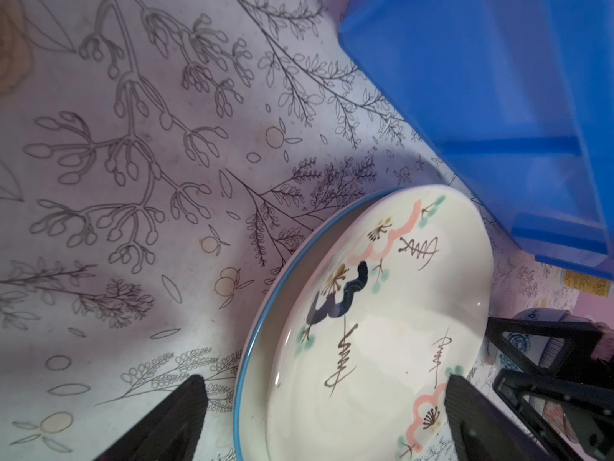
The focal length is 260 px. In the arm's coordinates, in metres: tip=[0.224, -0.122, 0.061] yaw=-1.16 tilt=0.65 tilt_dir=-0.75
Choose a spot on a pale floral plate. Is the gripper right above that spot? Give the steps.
Pale floral plate: at (385, 325)
Where the gripper would land: (291, 352)
Error right in the image ≈ 0.075 m
Error up in the image ≈ -0.018 m, after correcting for the viewing angle (in raw pixels, the point is above the landing spot)
Image right, in the arm's axes = (cos(yaw), sin(yaw)) = (cos(-1.16), sin(-1.16)) = (0.399, -0.917)
Image up, in the arm's axes = (-sin(yaw), cos(yaw)) = (0.917, 0.399)
Move = error right × image right + error up × image up = 0.075 × (0.399, -0.917) + (-0.018) × (0.917, 0.399) = (0.013, -0.076) m
Goal = tip + move = (0.224, -0.122) + (0.013, -0.076) = (0.237, -0.198) m
Distance to move = √(0.013² + (-0.076)²) = 0.077 m
Lined up (within 0.02 m)? 0.077 ≥ 0.02, so no
